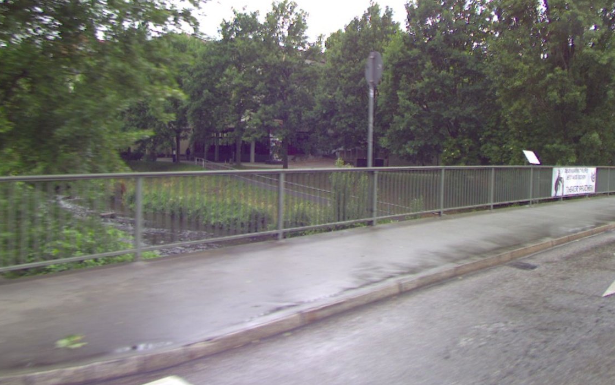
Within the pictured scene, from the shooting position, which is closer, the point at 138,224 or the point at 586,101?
the point at 138,224

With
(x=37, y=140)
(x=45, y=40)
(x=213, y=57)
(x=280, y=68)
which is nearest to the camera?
(x=37, y=140)

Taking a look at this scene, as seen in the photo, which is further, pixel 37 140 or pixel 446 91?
pixel 446 91

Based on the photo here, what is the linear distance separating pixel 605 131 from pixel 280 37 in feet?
85.7

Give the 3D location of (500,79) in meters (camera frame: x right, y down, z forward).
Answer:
(10.53, -6.01, 30.38)

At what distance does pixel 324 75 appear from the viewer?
140 feet

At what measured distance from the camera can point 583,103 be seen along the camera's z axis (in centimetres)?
2965

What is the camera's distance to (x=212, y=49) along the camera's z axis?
50.2 metres

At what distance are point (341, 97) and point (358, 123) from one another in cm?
217

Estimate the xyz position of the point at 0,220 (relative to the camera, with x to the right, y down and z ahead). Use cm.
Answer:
(-360, 31, 622)

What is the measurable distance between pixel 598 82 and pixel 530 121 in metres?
5.35

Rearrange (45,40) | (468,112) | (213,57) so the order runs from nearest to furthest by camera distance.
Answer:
(45,40) → (468,112) → (213,57)

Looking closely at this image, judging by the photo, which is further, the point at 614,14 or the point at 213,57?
the point at 213,57

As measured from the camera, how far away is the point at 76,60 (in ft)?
25.0

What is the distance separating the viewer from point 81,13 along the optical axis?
7.48m

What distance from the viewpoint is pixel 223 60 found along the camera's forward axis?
162 feet

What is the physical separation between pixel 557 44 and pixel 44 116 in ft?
86.8

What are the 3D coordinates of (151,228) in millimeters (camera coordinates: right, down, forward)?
(-1848, 407, 6395)

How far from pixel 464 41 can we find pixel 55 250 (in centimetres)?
3278

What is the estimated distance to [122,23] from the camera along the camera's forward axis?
8.22m

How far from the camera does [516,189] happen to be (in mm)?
14052

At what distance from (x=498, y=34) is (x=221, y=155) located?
164ft

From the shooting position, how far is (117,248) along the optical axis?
57.5ft
